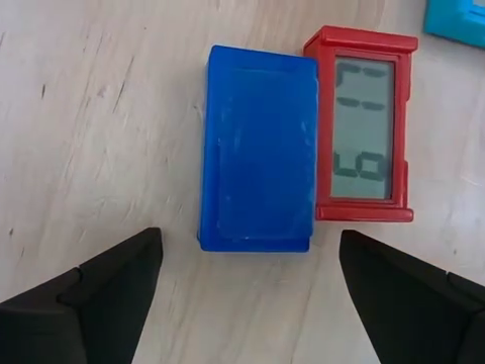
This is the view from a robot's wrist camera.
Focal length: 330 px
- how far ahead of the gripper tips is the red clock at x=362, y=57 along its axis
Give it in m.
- About 0.017 meters.
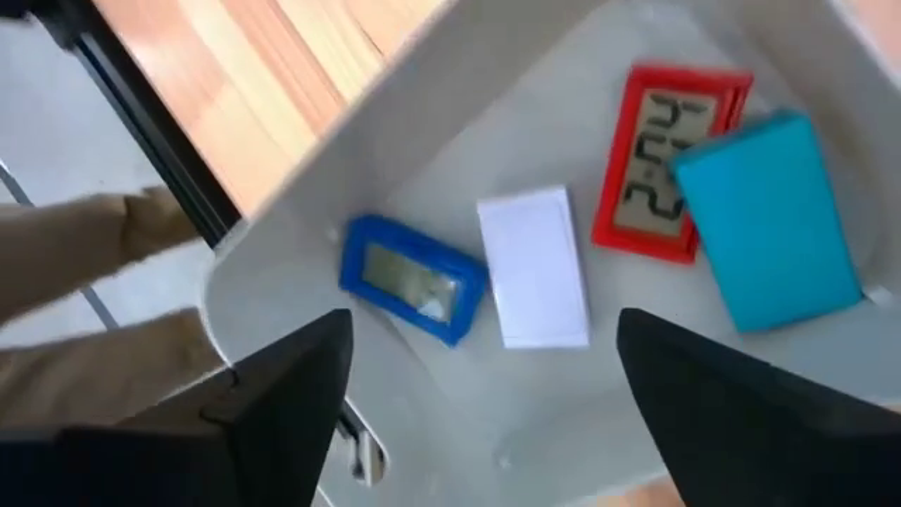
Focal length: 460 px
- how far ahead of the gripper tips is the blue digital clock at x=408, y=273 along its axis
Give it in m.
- About 0.090 meters.
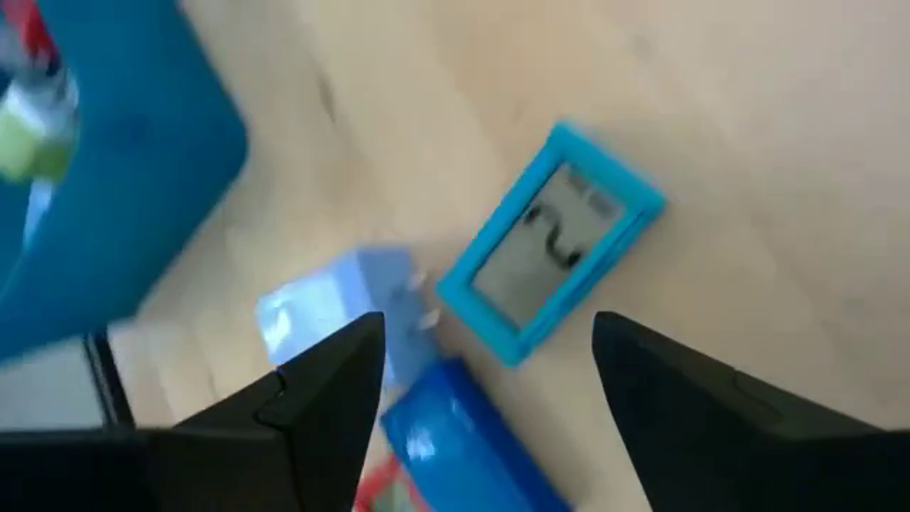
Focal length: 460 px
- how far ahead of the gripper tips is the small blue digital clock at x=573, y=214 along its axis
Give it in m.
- About 0.030 meters.
